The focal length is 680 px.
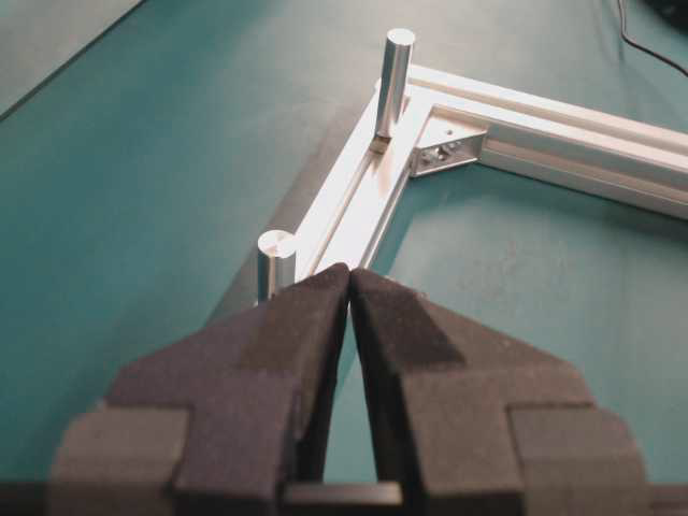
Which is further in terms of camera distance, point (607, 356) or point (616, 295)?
point (616, 295)

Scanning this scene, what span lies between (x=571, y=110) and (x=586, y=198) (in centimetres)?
4.6

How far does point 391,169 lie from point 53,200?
0.160 metres

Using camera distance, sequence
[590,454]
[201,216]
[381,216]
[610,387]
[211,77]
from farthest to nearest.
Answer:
1. [211,77]
2. [201,216]
3. [381,216]
4. [610,387]
5. [590,454]

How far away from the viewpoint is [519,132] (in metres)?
0.346

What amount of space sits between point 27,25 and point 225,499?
365 millimetres

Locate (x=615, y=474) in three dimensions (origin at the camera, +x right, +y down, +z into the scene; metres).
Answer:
(0.028, 0.022, 0.068)

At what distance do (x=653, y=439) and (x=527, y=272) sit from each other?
0.088 m

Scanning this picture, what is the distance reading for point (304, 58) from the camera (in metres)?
0.420

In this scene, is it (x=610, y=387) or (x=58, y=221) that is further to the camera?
(x=58, y=221)

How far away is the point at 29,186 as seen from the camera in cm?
32.7

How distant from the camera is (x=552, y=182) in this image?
353mm

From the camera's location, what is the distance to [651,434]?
25.8cm

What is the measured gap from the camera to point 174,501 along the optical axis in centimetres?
6.7

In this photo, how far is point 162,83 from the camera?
39.2 centimetres

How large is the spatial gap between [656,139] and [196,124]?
0.237 m

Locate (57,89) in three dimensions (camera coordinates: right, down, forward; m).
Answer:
(-0.154, -0.092, 0.382)

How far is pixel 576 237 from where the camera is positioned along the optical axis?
0.328m

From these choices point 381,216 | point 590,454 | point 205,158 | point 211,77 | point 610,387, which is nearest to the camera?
point 590,454

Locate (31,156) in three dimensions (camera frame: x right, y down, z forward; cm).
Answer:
(-15.1, -4.9, 34.2)

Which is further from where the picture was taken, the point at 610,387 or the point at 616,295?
the point at 616,295

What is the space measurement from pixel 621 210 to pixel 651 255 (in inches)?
1.24

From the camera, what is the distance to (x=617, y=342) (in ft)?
0.939
